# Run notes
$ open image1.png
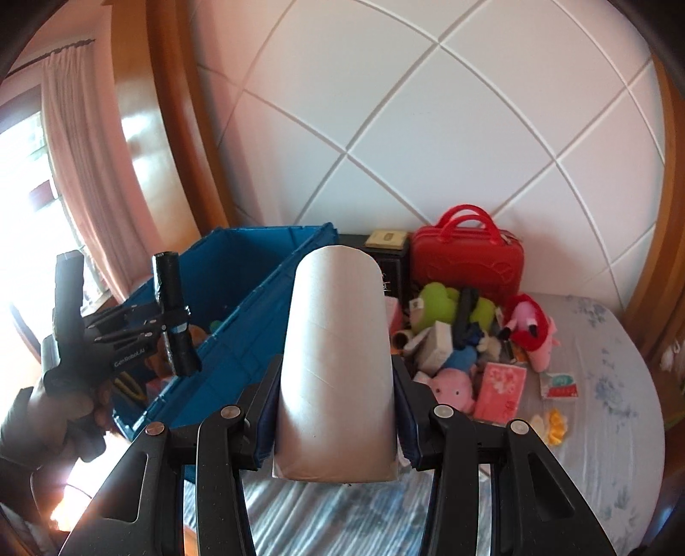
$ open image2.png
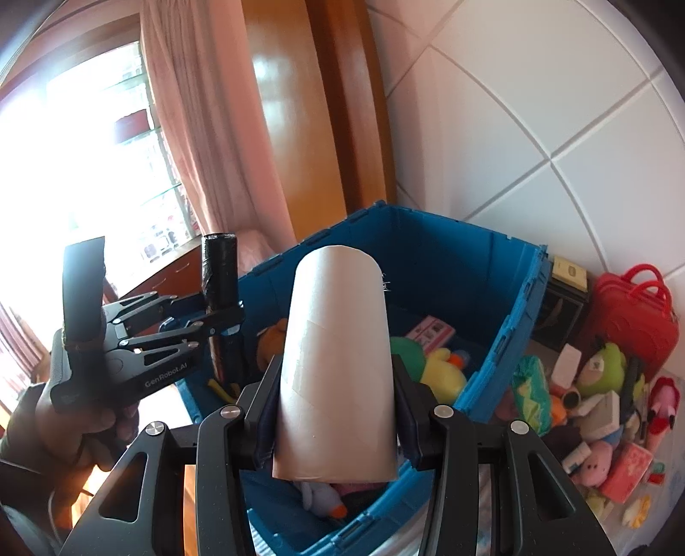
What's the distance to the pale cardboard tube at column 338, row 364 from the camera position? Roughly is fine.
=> 9 centimetres
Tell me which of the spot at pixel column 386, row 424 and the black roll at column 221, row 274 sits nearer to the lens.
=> the spot at pixel column 386, row 424
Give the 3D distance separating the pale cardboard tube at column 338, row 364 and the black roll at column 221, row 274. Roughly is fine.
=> 15 centimetres
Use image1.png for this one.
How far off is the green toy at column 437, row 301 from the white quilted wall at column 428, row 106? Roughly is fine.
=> 49 centimetres
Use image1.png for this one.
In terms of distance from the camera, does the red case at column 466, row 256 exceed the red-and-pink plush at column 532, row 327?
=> yes
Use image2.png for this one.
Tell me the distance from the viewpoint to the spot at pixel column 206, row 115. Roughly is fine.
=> 102 centimetres
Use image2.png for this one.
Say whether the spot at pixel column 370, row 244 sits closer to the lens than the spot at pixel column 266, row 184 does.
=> yes
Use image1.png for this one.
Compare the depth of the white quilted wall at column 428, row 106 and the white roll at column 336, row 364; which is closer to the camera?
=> the white roll
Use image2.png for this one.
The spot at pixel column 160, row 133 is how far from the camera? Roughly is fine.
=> 104 centimetres
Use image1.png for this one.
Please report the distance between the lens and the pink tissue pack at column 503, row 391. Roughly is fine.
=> 41 centimetres
